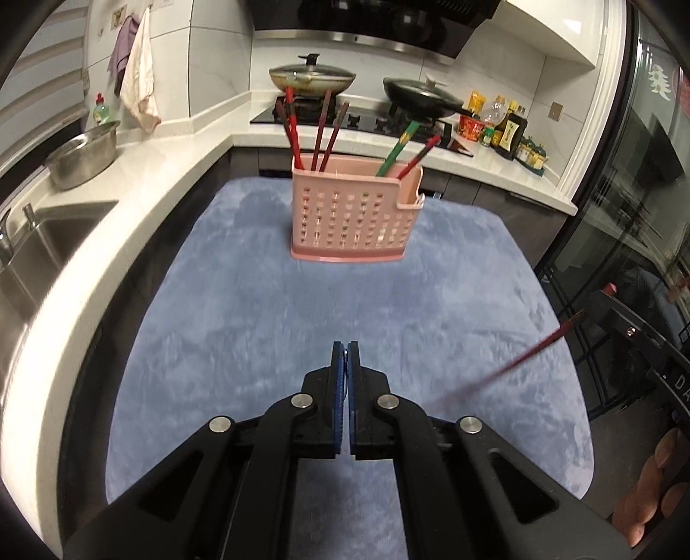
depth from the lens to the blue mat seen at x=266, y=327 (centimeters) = 32.1
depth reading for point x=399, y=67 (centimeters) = 91.9
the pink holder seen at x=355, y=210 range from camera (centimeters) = 34.8
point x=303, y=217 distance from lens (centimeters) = 35.6
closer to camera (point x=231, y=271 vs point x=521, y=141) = point x=231, y=271
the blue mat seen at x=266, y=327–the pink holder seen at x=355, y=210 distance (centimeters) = 19.1
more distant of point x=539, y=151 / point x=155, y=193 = point x=539, y=151
